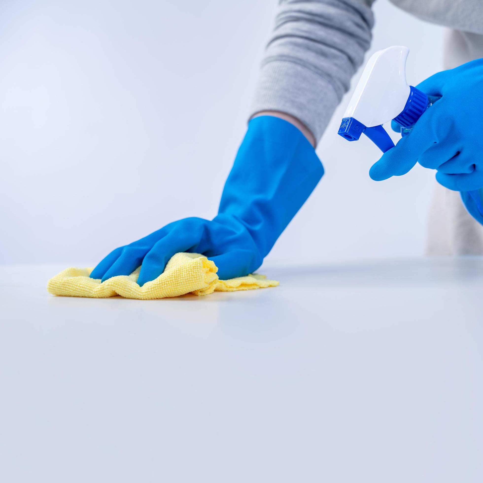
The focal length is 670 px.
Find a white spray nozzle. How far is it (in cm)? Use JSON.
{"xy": [380, 88], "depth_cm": 51.4}
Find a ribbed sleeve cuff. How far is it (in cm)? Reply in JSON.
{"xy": [295, 94], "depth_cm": 76.7}
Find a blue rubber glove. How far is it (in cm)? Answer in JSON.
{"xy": [241, 208], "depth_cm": 71.1}
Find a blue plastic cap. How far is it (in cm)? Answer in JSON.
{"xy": [412, 108], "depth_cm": 55.4}
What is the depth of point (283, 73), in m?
0.787
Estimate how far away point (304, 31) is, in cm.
81.0
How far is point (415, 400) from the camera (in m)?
0.340
